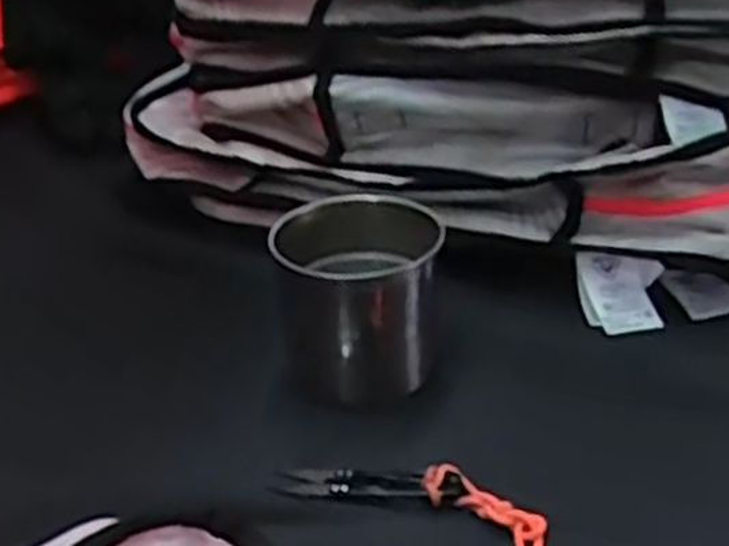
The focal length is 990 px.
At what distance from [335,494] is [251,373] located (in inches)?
7.57

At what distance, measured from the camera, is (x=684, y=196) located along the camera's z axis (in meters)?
0.64

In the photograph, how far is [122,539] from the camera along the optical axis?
1.246 feet

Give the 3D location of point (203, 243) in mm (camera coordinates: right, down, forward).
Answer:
(-124, -23, 760)

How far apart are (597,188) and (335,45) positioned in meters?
0.22

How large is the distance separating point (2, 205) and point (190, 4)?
0.933 feet

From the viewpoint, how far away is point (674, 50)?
2.186ft

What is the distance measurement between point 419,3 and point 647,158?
0.21m

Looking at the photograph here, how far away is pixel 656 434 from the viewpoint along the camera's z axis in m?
0.59

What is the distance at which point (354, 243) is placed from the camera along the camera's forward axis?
0.62 meters

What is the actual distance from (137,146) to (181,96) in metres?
0.05

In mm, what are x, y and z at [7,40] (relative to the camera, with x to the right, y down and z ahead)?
(-363, -236, 1004)

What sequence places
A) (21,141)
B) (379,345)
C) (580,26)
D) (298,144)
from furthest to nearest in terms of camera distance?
(21,141)
(298,144)
(580,26)
(379,345)

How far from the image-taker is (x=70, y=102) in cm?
99.0

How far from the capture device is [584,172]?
663 millimetres

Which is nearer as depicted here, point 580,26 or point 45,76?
point 580,26

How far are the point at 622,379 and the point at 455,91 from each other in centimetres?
25.0

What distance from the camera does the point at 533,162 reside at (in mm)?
746

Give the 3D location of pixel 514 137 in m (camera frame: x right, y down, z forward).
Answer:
(0.111, -0.101, 0.738)

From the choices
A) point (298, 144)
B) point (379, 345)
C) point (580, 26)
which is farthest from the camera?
point (298, 144)

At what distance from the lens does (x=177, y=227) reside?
0.79m

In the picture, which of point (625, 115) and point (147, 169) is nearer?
point (625, 115)

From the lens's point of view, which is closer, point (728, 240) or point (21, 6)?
point (728, 240)
